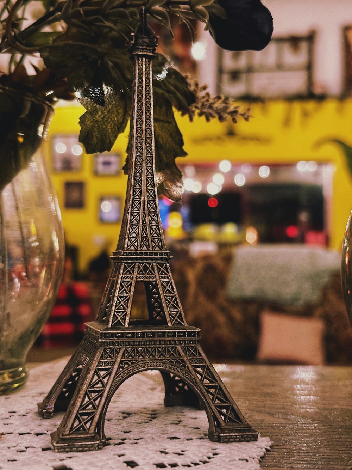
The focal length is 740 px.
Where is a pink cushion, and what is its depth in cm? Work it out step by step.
Pixel: (290, 339)
Edge pixels: (260, 334), (322, 345)
Span in the image = √((322 - 260)² + (345 - 334)²) = 63 px
Real span ≈ 41.0 cm
Distance from the camera = focal length × real span / span in the image = 740 × 41.0 / 63 = 481.6 cm
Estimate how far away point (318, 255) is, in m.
5.284
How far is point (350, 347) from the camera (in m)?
4.835
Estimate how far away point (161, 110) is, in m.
1.814
